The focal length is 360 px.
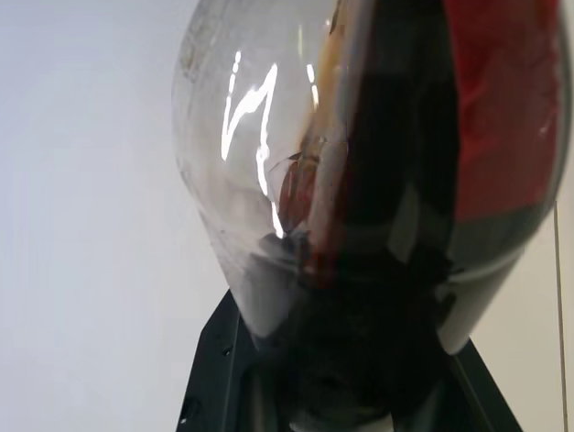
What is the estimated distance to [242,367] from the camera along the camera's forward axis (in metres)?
0.063

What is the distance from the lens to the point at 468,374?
6.7cm

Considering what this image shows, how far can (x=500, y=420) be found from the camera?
6.3cm

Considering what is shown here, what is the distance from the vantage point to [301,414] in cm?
6.7

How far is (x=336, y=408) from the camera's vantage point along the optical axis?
0.066 meters

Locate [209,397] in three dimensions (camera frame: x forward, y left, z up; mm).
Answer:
(60, 13, -30)

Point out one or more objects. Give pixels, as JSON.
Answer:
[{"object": "bottle", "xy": [361, 179]}]

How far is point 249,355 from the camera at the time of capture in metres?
0.065

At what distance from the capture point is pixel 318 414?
67 mm

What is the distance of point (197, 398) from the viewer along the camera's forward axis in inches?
2.34
